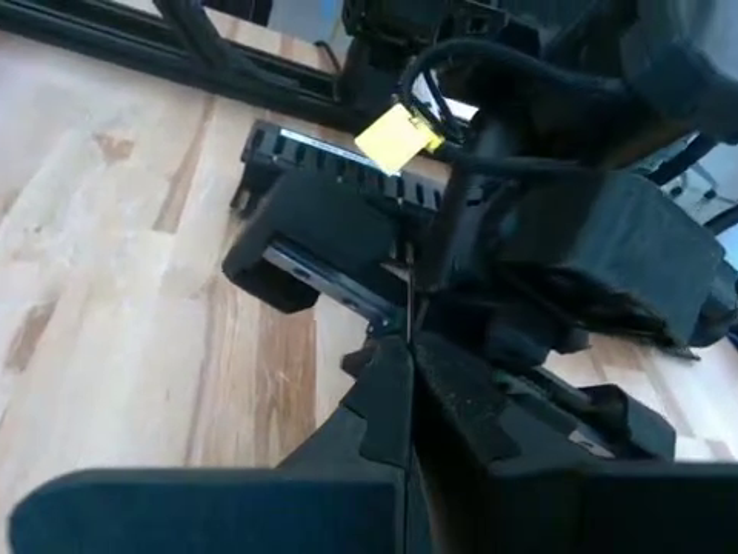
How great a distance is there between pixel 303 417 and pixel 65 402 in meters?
0.110

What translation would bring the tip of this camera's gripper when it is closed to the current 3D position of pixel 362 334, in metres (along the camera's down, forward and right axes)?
(0.018, 0.205, -0.015)

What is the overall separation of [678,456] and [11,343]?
40.8 cm

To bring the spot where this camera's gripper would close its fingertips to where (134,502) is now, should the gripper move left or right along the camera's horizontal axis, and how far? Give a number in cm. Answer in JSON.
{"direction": "left", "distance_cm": 2.6}

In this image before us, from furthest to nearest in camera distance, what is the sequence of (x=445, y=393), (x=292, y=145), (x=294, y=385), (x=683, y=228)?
(x=292, y=145) → (x=294, y=385) → (x=683, y=228) → (x=445, y=393)

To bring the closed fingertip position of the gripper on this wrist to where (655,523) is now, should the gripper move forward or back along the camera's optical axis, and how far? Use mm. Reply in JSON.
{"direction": "back", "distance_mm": 74}

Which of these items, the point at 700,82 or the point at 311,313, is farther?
the point at 311,313

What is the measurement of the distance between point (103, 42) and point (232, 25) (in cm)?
18.5

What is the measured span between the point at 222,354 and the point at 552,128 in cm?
19.6

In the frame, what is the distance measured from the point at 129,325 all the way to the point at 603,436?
0.229m

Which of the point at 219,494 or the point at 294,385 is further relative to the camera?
the point at 294,385

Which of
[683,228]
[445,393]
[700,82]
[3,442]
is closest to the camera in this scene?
[445,393]

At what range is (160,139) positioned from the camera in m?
0.378

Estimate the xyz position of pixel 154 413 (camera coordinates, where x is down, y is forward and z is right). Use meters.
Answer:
(0.064, 0.231, -0.101)

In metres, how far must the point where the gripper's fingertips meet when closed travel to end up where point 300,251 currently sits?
0.063

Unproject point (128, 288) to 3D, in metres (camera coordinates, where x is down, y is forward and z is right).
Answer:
(0.006, 0.274, -0.134)

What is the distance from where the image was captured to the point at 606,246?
0.137 m

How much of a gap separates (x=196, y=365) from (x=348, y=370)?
9.1cm

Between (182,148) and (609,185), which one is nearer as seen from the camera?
(609,185)

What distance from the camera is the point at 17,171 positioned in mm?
304

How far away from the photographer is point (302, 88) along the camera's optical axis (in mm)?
476

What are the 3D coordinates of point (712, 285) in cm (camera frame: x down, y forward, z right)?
(0.3, 15.1, 10.5)

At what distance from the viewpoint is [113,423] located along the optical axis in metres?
0.221

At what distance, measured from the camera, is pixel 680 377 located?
1.341ft

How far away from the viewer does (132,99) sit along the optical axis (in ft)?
1.317

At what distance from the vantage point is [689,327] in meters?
0.146

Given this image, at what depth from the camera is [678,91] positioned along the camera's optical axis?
12.6 cm
